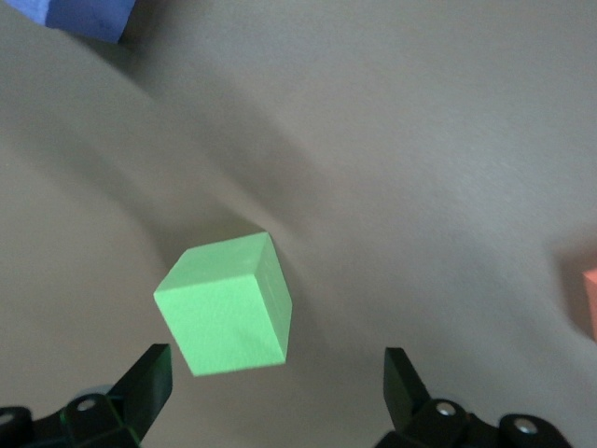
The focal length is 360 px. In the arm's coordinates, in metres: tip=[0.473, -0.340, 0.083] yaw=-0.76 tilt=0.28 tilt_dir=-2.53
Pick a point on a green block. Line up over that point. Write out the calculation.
Green block: at (227, 303)
Where the gripper would land: (293, 272)
Offset right in the picture ≈ -0.030 m
Offset up in the picture ≈ 0.014 m (as if seen from straight overhead; perspective puts the point's pixel below the landing spot)
Picture right, in the arm's axes = (cos(yaw), sin(yaw)) = (cos(-0.76), sin(-0.76)) = (0.725, -0.689)
Picture up, in the arm's axes = (-sin(yaw), cos(yaw)) = (0.689, 0.725)
Move = offset right × picture right + offset up × picture up = -0.030 × (0.725, -0.689) + 0.014 × (0.689, 0.725) = (-0.012, 0.031) m
New position = tip + move = (0.473, -0.340) + (-0.012, 0.031) = (0.461, -0.309) m
Length of the move = √((-0.012)² + 0.031²) = 0.033 m
Already lined up (within 0.02 m)? 0.033 ≥ 0.02, so no
